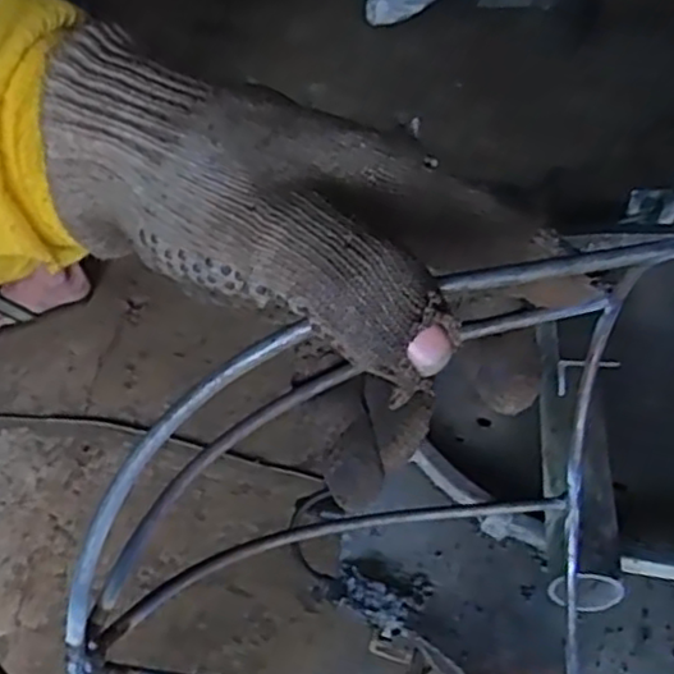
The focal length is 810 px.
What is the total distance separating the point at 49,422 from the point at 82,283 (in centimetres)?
32.4

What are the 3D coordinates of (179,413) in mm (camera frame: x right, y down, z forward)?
(-42, 20, 214)

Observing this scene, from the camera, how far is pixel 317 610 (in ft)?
4.03

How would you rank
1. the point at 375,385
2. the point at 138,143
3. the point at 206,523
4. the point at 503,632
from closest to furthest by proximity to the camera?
the point at 138,143 < the point at 375,385 < the point at 503,632 < the point at 206,523

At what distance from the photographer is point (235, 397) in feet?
4.94

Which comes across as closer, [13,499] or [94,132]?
[94,132]

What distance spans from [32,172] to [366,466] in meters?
0.14

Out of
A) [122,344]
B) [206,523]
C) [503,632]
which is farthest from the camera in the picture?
[122,344]

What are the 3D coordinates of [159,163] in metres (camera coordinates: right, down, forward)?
(-0.046, -0.045, 0.213)

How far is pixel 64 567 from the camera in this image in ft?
4.30

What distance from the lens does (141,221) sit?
21.9cm

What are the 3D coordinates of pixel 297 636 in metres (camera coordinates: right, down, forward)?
(-0.059, 0.450, 1.210)

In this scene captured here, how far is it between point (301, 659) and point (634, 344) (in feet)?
2.89

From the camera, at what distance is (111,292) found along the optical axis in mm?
1718

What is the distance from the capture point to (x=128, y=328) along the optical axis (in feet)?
5.36

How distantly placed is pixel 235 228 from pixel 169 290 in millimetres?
1533

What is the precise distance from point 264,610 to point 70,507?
0.38 metres

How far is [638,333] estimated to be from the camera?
0.49m

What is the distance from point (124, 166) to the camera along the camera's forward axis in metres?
0.22

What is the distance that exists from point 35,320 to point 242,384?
47.9 centimetres

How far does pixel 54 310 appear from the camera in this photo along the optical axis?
5.474ft

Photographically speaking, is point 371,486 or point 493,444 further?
point 493,444

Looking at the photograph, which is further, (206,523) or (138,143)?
(206,523)
